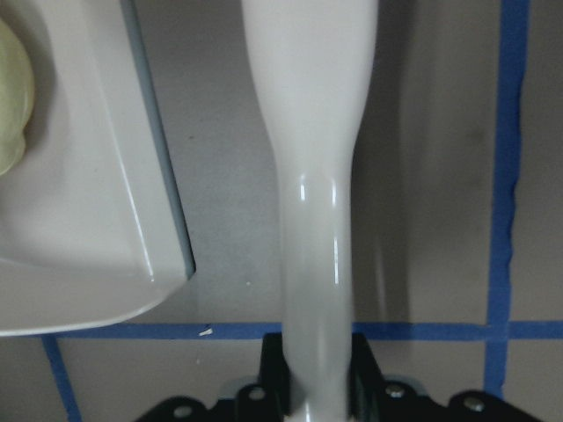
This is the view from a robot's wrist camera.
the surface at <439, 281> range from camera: 0.185 meters.
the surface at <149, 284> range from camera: 0.205 meters.
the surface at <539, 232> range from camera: 0.171 meters.
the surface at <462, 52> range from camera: 0.152 meters.
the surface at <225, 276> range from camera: 0.203 meters.
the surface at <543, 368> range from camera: 0.191 meters.
